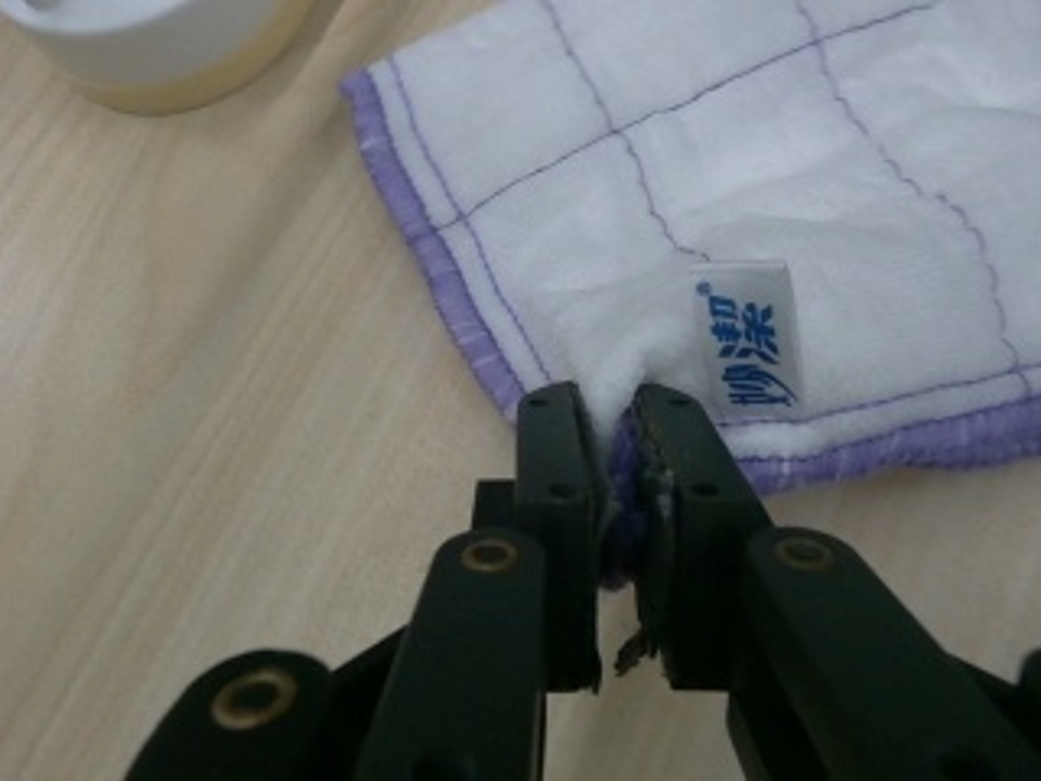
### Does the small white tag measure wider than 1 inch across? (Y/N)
N.

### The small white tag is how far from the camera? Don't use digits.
Four inches.

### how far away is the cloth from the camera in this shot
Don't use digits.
Five inches.

